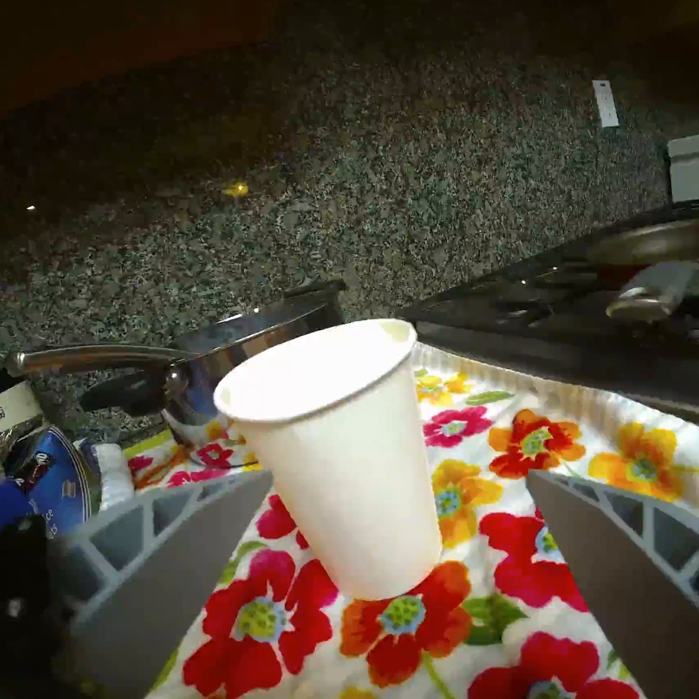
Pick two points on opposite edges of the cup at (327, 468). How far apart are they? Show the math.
Physical size: about 12.1 cm
Endpoints: (311, 333), (343, 595)
Size in pixels = sqrt((343 - 311)^2 + (595 - 333)^2) = 264 px
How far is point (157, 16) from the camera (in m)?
0.344
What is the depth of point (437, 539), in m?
0.179
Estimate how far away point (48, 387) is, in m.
0.440
